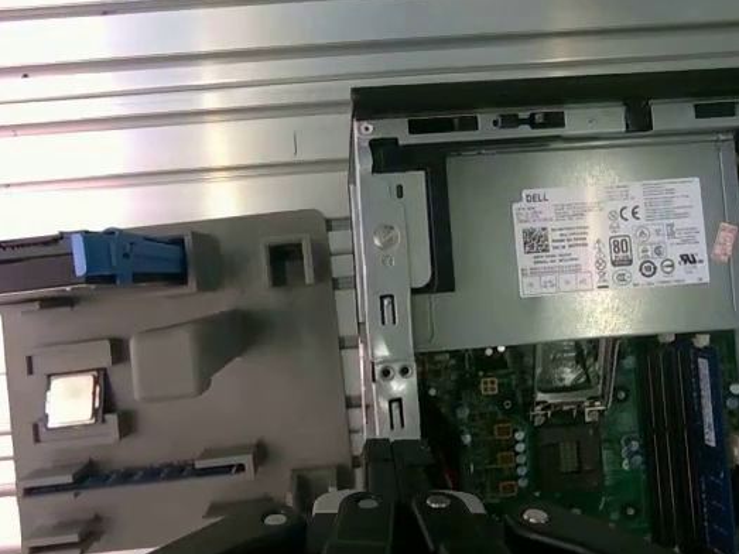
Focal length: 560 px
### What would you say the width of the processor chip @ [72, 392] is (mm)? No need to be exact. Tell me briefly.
I'd say 35 mm.

